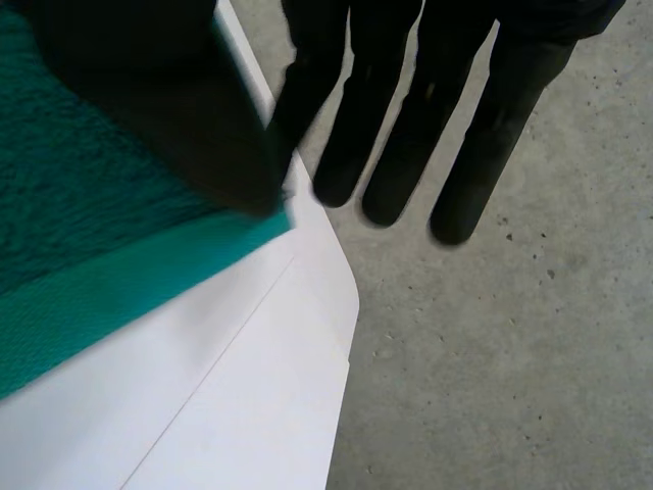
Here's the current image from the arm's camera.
The spot at column 600, row 425 is how far from the camera?
A: 56.9cm B: 81.5cm
Answer: A
Tell which is farther away: the spot at column 621, row 133 or the spot at column 305, row 288.
A: the spot at column 305, row 288 B: the spot at column 621, row 133
Answer: B
depth of the spot at column 636, row 305
A: 218.3cm B: 105.5cm C: 51.0cm D: 451.8cm
Answer: C
Give me the depth of the spot at column 62, row 460.
A: 12.3cm B: 7.4cm
Answer: A
I want to know how far the spot at column 221, row 386 is from the camera.
A: 9.5cm B: 4.5cm C: 20.5cm D: 2.1cm
Answer: C
If I'm looking through this camera, how far away is the spot at column 257, row 469?
A: 88.4cm B: 54.5cm C: 20.7cm D: 33.6cm
Answer: C
